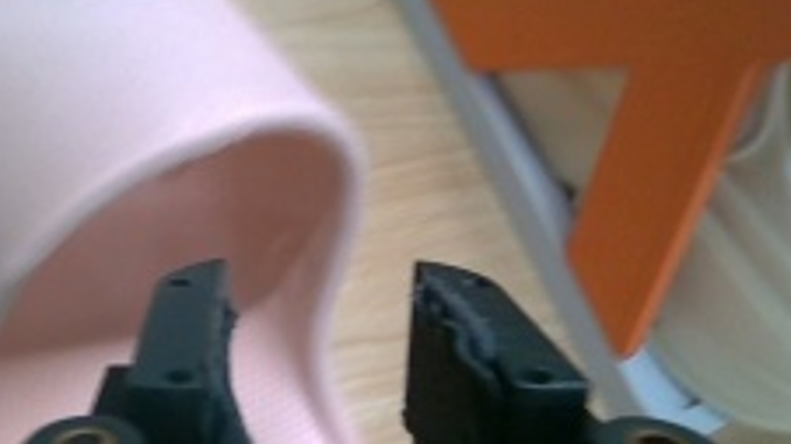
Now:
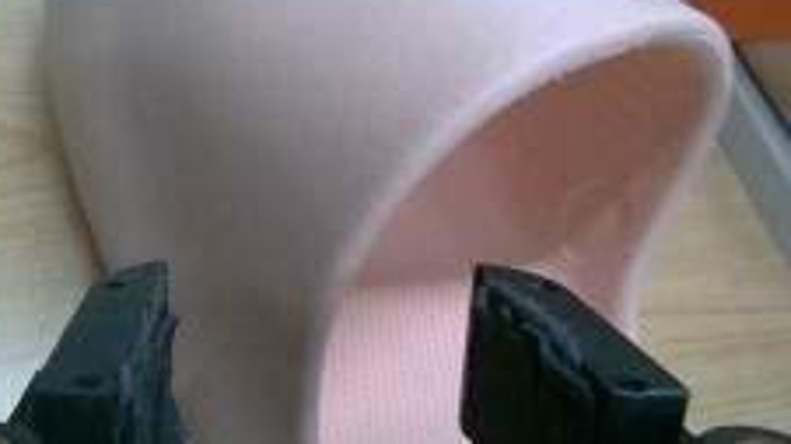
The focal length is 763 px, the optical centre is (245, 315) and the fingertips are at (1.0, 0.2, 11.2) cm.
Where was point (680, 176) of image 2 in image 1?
[343, 229]
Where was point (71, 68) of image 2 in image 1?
out of view
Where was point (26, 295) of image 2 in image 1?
out of view
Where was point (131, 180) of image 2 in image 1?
out of view
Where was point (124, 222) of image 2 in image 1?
out of view
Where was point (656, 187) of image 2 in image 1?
[328, 238]
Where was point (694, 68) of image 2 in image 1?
[319, 151]
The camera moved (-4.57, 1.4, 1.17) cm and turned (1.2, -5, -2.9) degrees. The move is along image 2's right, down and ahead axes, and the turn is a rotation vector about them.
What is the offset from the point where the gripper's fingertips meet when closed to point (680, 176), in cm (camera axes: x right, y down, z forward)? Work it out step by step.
Same point in image 1: (343, 229)
Lens distortion: small
With the camera's turn undone = (343, 229) rotated by (-1.2, 5, 2.9) degrees = (415, 251)
Disparity in x = 415 - 680 = -265 px
Pixels from centre = 415 - 245 = 170 px
Depth = (focal length * move right - pixels from centre * move ahead) / disparity = (763 * (-4.57) - 170 * 1.17) / (-265) = (-3486.91 - 198.9) / (-265) = -3685.81 / (-265) = 13.9 cm
Right of the camera = (x - centre x) * depth / focal length = (680 - 245) * 13.9 / 763 = 7.9 cm
Down from the camera = (y - centre y) * depth / focal length = (176 - 315) * 13.9 / 763 = -2.5 cm
Offset = (right, down, depth) - fingertips = (7.9, -2.5, 13.9) - (1.0, 0.2, 11.2) = (6.9, -2.7, 2.7) cm
Is that point where the fingertips would close? no
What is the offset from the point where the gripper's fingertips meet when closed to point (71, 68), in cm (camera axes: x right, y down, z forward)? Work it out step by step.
Same point in image 1: out of view, so can't triangulate
Depth ≈ 15.1 cm
Right of the camera = (x - centre x) * depth / focal length = (71 - 245) * 15.1 / 763 = -3.4 cm
Down from the camera = (y - centre y) * depth / focal length = (68 - 315) * 15.1 / 763 = -4.9 cm
Offset = (right, down, depth) - fingertips = (-3.4, -4.9, 15.1) - (1.0, 0.2, 11.2) = (-4.4, -5.1, 3.9) cm
Is that point where the fingertips would close? no
